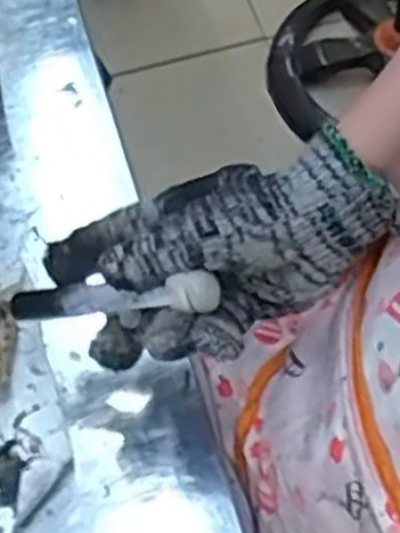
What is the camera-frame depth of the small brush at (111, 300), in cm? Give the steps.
Edges: (11, 300), (221, 291)
Actual size parallel to the image plane ≈ 11.0 cm
Apparent size = √((221 − 11)² + (300 − 291)²) = 210 px
Focal length ≈ 880 px
Depth = focal length × actual size ÷ apparent size = 880 × 11.0 ÷ 210 = 46.1 cm
